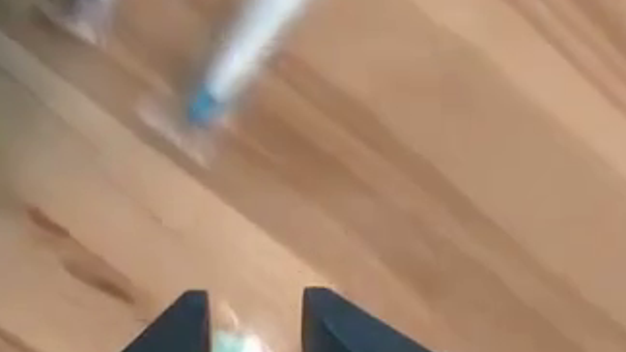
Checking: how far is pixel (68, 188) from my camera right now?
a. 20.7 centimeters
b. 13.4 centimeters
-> a
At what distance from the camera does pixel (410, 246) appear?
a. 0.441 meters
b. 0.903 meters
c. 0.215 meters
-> c
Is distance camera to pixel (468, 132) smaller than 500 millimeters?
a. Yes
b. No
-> a
